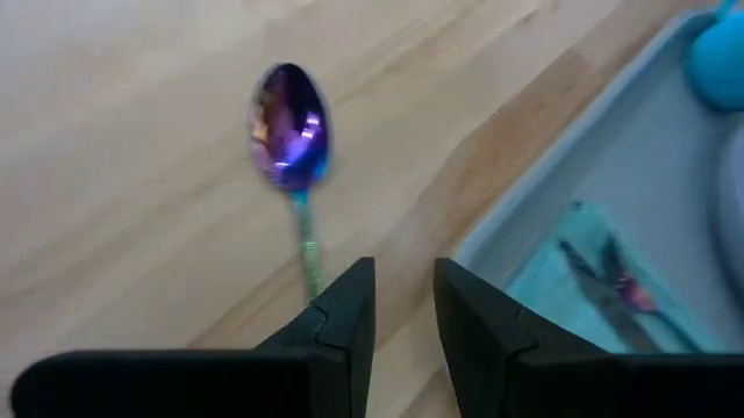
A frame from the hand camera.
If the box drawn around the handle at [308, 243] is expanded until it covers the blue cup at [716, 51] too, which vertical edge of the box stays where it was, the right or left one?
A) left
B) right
A
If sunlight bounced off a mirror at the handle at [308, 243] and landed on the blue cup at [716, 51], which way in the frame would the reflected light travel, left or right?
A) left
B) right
B
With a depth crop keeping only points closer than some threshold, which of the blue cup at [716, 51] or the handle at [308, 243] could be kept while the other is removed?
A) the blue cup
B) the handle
B
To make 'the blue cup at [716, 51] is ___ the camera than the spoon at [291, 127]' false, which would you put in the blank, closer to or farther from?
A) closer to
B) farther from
A
